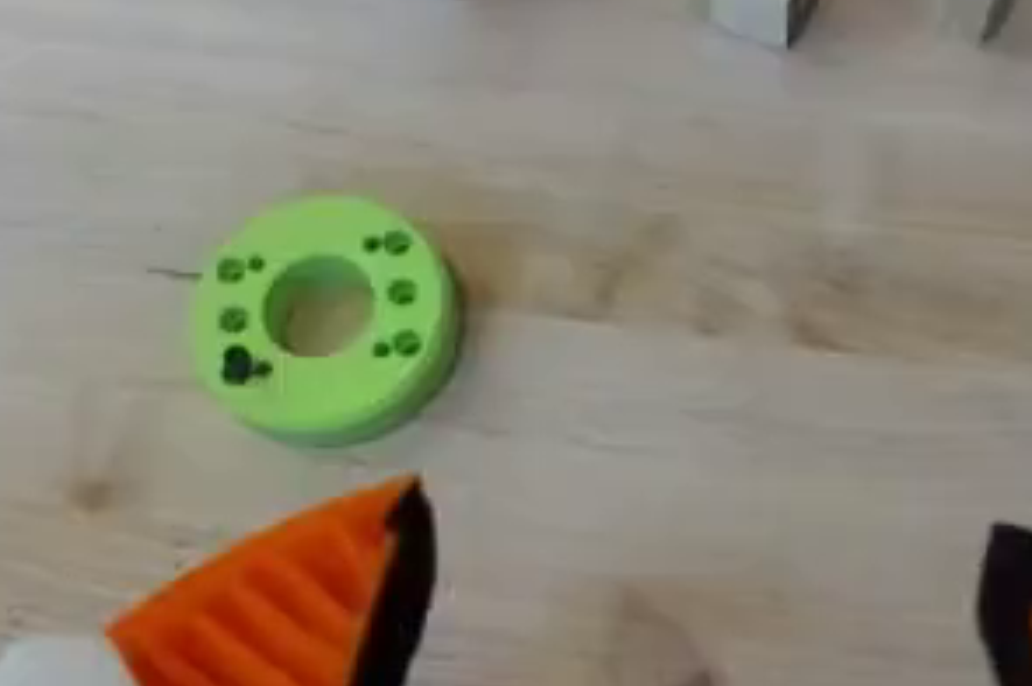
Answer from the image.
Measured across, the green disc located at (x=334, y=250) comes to 9 cm.
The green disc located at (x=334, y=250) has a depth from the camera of 44 cm.
